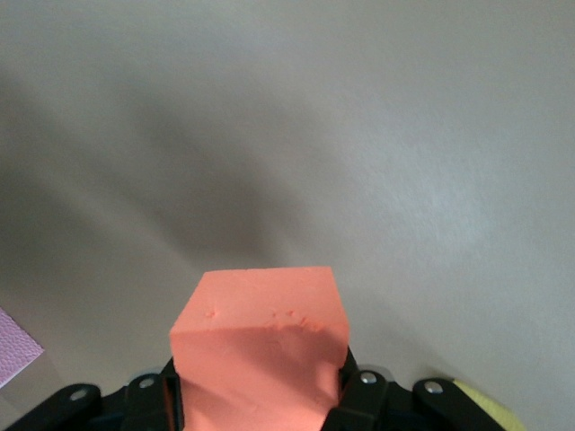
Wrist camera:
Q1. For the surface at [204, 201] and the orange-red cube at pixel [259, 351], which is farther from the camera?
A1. It would be the surface at [204, 201].

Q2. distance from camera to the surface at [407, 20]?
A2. About 23.4cm from the camera.

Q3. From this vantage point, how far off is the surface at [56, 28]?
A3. Roughly 25.6cm from the viewpoint.

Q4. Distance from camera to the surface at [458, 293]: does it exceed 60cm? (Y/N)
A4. N.

